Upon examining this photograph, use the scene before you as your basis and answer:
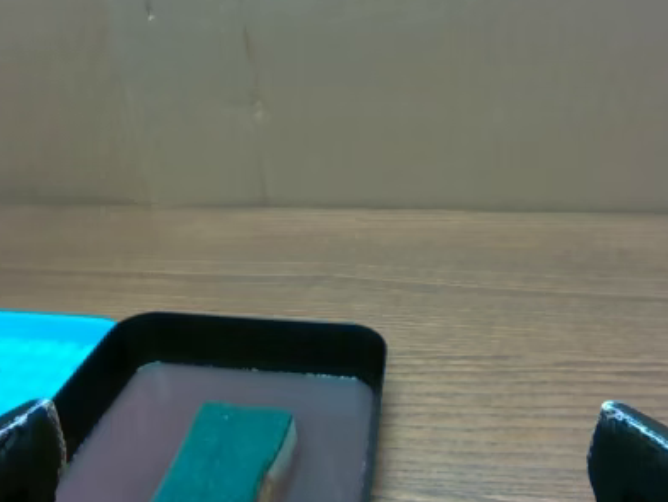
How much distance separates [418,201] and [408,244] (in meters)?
0.094

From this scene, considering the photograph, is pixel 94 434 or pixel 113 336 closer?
pixel 94 434

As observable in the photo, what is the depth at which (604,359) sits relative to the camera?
1.270ft

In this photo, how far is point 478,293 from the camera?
46.9 centimetres

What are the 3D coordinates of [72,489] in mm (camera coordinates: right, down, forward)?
(-144, 131, 304)

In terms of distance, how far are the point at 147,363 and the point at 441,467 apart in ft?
0.696

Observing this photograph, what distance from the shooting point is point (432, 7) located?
522 millimetres

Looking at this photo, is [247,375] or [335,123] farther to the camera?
[335,123]

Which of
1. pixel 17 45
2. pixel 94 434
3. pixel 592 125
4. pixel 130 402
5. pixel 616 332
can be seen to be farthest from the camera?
pixel 17 45

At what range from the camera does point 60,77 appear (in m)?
0.610

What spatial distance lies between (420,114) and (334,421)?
1.161 feet

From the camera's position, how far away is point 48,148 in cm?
66.3

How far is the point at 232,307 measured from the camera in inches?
18.34

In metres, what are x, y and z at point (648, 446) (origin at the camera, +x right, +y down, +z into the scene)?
(0.045, 0.028, 0.081)

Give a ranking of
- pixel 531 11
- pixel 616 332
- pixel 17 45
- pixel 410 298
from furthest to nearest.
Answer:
1. pixel 17 45
2. pixel 531 11
3. pixel 410 298
4. pixel 616 332

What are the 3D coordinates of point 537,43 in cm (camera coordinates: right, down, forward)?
(19.7, -20.1, 52.6)

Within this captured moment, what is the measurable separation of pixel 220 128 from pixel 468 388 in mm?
399

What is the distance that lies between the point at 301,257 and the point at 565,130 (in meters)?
0.301

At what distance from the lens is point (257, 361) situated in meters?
0.385

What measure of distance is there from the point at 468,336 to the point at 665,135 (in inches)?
12.86

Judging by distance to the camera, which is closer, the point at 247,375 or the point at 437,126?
the point at 247,375

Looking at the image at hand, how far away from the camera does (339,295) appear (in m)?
0.475

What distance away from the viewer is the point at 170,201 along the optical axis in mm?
674
